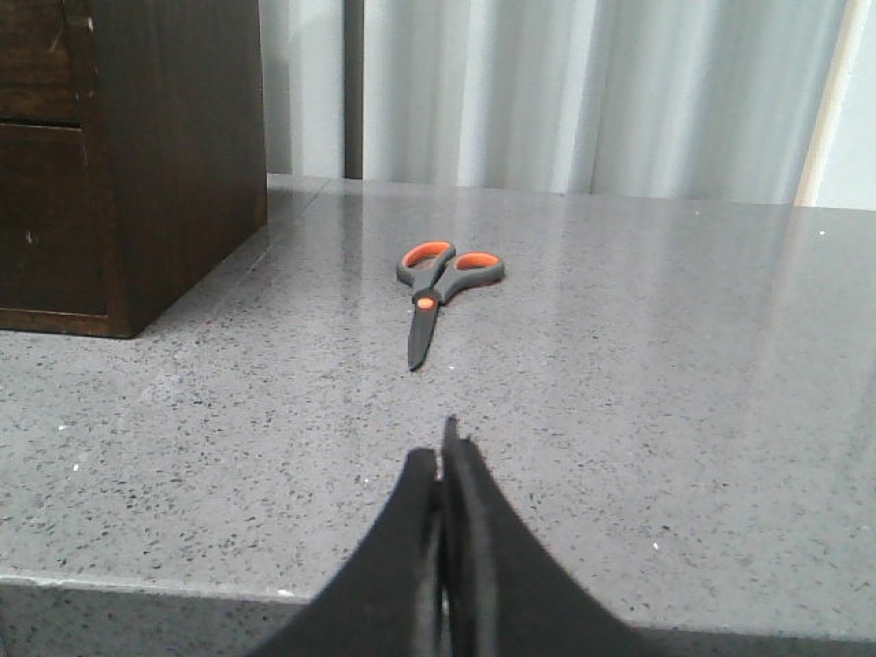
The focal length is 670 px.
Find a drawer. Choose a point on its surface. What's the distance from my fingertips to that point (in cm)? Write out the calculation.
Where the fingertips would meet: pixel (451, 497), depth ≈ 11.7 cm
Drawer: pixel (49, 270), depth ≈ 35.6 cm
Forward = object depth - fingertip depth = 35.6 - 11.7 = 23.9 cm
Right of the fingertips ≈ -20.4 cm
Down from the fingertips ≈ -5.4 cm
Distance = √(forward² + right² + down²) = √(23.9² + (-20.4)² + (-5.4)²) = 31.9 cm
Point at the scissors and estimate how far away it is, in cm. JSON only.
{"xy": [430, 267], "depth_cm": 48.7}
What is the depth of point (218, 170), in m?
0.47
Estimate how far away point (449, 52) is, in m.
0.74
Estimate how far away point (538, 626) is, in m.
0.07
